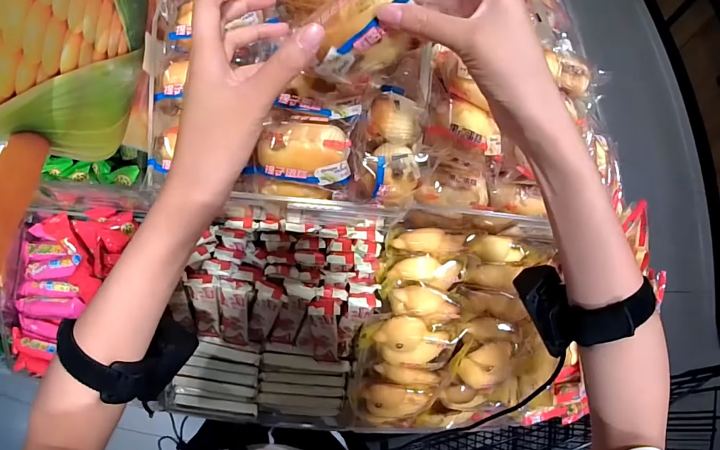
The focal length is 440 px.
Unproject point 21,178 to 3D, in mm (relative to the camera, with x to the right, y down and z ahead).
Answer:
(-157, -23, 159)

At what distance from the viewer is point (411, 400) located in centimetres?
47.8

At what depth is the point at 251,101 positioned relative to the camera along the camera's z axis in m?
0.21

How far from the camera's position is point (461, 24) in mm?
211

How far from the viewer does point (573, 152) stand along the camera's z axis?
0.708ft

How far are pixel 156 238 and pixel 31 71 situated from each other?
112mm

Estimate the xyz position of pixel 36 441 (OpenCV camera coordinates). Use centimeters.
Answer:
(-20.6, 14.9, 20.5)

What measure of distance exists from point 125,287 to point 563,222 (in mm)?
260

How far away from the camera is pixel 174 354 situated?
29.1 cm

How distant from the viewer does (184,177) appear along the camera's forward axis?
0.710 feet

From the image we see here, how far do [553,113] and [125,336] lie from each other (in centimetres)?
27.6

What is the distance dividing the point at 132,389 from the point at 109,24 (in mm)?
248

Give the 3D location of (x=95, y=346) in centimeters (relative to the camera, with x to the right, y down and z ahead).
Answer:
(-15.8, 7.6, 22.4)

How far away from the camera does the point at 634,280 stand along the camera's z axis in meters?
0.23

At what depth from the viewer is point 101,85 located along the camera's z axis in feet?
0.78

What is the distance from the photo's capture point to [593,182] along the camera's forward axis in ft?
0.72
